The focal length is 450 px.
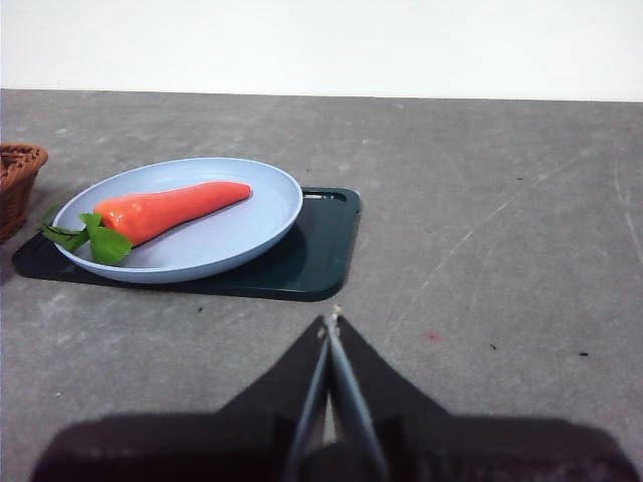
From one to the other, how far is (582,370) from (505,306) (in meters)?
0.062

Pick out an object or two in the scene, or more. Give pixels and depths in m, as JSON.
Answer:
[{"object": "pale blue plate", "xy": [235, 225], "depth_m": 0.400}]

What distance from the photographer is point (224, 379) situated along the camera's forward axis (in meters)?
0.269

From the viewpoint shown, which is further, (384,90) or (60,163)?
(384,90)

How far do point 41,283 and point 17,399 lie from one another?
11.4cm

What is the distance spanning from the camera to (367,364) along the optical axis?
97mm

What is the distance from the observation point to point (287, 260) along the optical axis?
35.7 centimetres

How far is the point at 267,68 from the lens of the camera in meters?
0.756

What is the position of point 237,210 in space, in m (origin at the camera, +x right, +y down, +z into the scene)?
(-0.085, -0.027, 0.420)

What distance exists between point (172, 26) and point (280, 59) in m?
0.185

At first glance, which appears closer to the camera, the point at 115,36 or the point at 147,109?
the point at 147,109

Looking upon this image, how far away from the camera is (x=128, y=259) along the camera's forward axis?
0.357 m

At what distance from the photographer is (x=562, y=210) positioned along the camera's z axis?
42.2cm

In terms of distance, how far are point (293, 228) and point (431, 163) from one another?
0.208 meters

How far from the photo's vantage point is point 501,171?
0.498 m

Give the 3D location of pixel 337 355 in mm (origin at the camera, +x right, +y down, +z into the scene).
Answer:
(2, 27, 106)

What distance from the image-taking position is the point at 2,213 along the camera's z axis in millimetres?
375

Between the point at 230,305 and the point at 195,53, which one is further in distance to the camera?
the point at 195,53
